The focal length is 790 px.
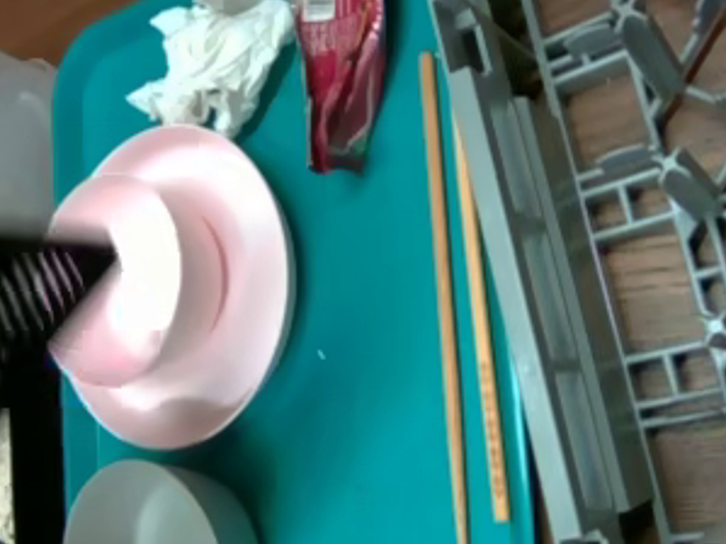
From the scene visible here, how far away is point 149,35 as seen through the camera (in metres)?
0.503

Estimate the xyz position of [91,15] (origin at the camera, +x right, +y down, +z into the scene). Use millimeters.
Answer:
(-188, -176, 544)

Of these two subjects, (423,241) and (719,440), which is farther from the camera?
(423,241)

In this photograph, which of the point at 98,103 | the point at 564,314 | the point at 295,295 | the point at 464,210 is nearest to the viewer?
the point at 564,314

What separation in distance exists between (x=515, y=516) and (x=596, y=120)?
0.586 feet

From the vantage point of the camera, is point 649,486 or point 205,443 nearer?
point 649,486

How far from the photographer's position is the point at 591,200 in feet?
1.102

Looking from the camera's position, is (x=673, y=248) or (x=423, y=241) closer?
(x=673, y=248)

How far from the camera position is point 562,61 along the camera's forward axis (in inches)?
13.62

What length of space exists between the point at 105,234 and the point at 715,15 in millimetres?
322

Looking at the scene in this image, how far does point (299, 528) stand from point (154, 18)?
0.310 metres

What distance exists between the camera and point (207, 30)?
0.444 meters

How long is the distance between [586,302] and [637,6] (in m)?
0.108

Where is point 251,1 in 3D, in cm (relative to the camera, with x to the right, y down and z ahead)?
(-6.2, -15.0, 44.1)

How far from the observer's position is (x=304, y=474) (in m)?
0.412

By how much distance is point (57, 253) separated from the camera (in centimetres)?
24.6

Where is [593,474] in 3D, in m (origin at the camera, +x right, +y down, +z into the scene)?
(0.077, 0.068, 0.262)

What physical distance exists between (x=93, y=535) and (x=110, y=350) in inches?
4.33

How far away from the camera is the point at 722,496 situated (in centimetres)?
30.4

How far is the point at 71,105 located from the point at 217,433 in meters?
0.248

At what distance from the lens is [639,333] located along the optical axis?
328 mm

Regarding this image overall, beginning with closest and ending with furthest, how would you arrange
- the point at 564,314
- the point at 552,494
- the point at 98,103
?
the point at 552,494 < the point at 564,314 < the point at 98,103

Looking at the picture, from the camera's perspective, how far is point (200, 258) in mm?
414
